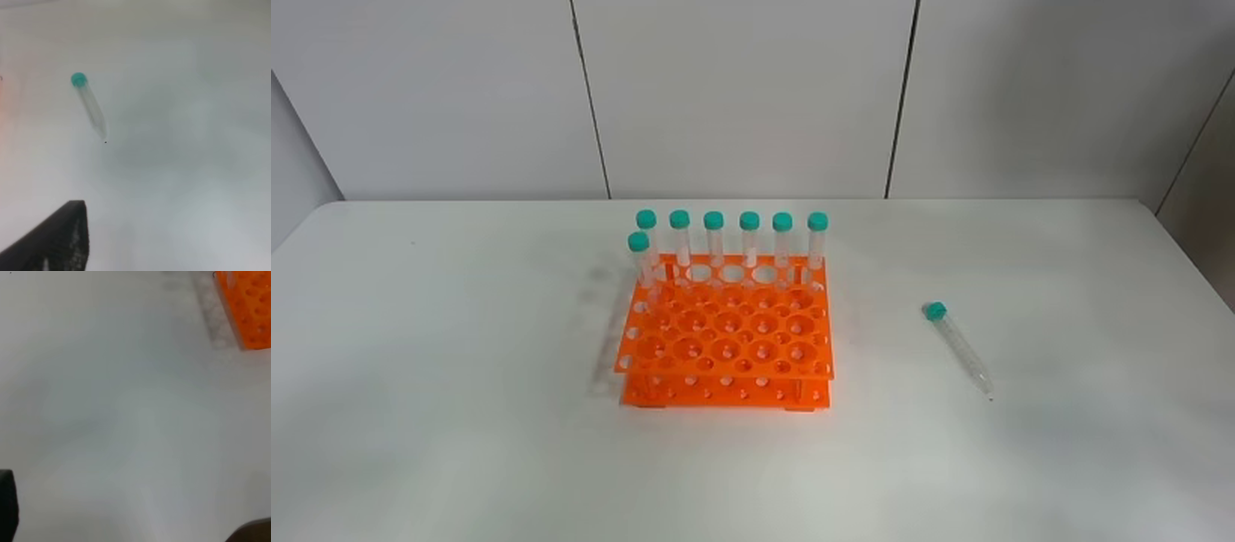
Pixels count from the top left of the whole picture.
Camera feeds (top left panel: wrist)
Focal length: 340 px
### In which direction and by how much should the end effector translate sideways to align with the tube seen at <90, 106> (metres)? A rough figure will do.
left: 0.12 m

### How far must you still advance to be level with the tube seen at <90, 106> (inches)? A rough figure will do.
14 in

